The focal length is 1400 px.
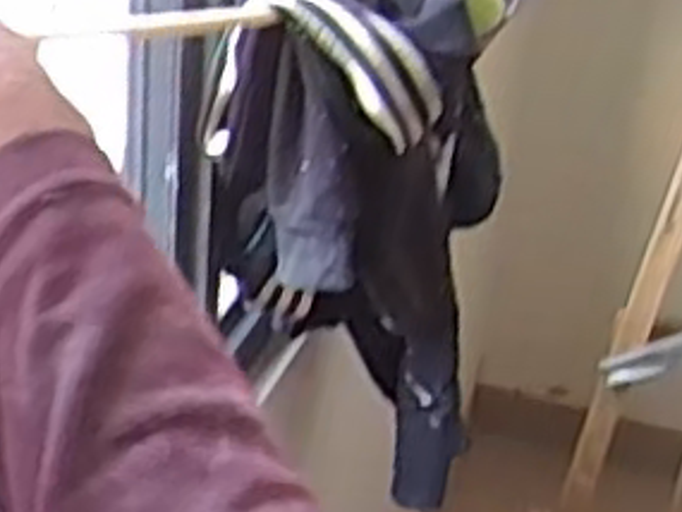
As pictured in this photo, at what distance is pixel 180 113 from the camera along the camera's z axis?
923 mm

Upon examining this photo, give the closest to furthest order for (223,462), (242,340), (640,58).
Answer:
(223,462), (242,340), (640,58)

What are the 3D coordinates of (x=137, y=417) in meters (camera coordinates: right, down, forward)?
(-0.048, 0.038, 0.325)

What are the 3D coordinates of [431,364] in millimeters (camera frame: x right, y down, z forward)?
(74, 90, 1161)

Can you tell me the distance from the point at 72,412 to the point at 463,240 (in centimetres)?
210.0

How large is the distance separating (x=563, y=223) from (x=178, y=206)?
1270 mm

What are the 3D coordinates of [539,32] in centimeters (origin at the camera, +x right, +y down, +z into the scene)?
(30.0, -34.0, 217.2)

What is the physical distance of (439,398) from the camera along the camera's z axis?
1159mm

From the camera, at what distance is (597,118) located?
205.5 centimetres

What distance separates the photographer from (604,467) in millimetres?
1815

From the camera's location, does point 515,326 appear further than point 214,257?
Yes

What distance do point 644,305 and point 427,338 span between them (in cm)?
59.3

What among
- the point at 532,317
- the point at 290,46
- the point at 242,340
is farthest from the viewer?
the point at 532,317

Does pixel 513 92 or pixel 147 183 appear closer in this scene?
pixel 147 183

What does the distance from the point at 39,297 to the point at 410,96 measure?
1.873ft

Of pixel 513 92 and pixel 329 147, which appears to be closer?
pixel 329 147

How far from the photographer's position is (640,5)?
1.969m

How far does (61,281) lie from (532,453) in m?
1.988

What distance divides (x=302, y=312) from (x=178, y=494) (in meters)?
0.776

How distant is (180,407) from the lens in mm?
326

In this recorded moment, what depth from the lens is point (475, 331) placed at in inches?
93.03

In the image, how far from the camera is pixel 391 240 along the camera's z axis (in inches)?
41.58

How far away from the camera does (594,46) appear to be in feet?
6.758
